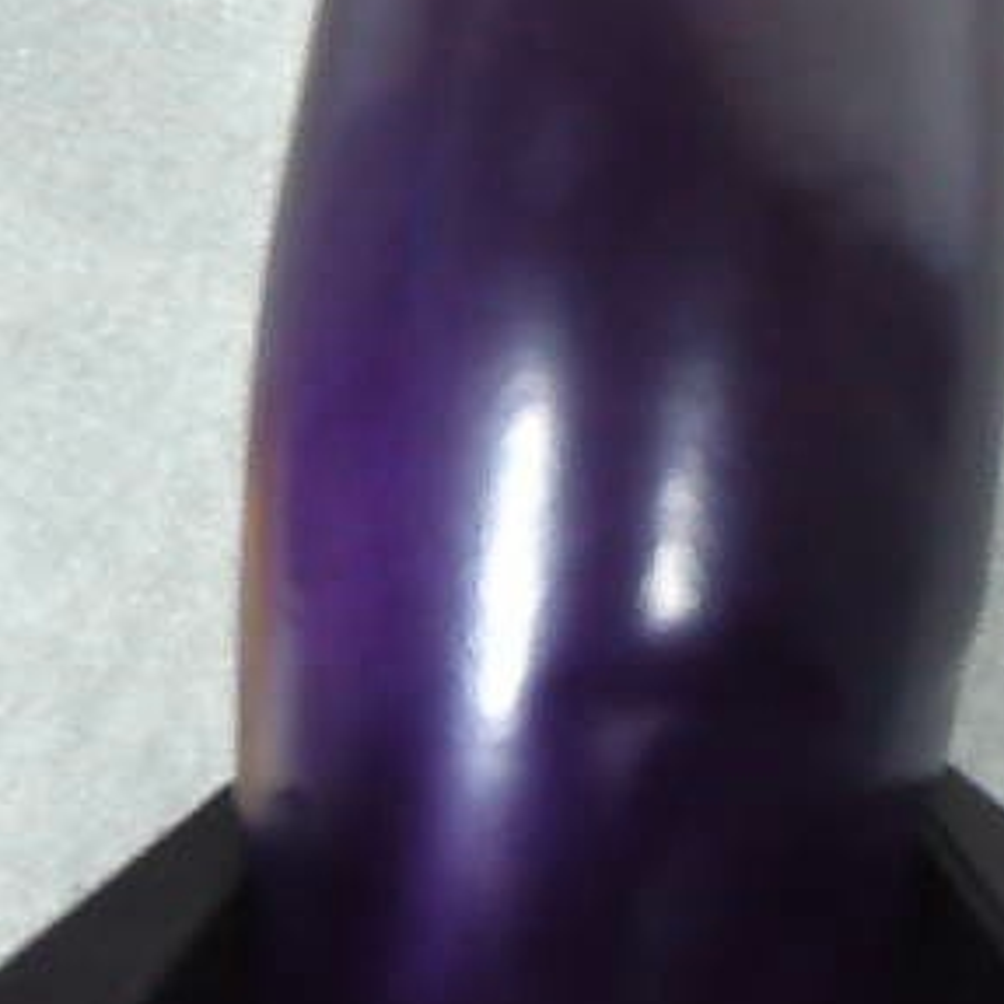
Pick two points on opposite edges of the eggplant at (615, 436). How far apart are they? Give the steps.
Physical size: about 4.3 cm
Endpoints: (255, 404), (993, 471)
Apparent size = sqrt((993 - 255)^2 + (471 - 404)^2) = 741 px
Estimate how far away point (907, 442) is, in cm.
8.5
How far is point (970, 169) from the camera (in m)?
0.090
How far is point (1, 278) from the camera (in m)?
0.282
